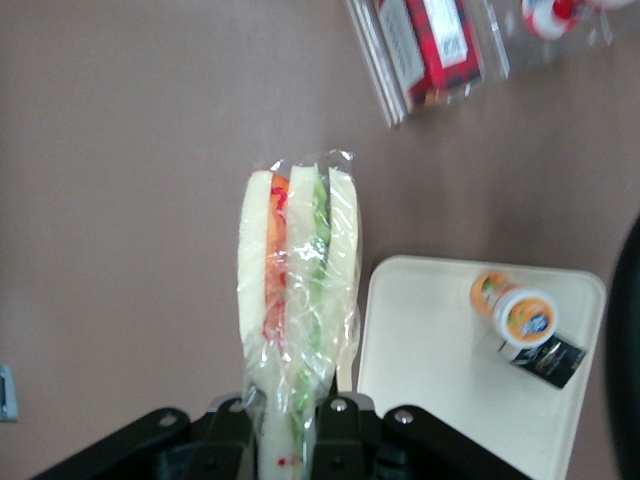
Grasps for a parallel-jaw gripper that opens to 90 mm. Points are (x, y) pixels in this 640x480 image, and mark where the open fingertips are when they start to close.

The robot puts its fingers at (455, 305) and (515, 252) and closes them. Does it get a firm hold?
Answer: No

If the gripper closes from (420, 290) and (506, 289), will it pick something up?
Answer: No

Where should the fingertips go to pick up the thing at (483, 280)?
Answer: [[490, 339], [538, 278]]

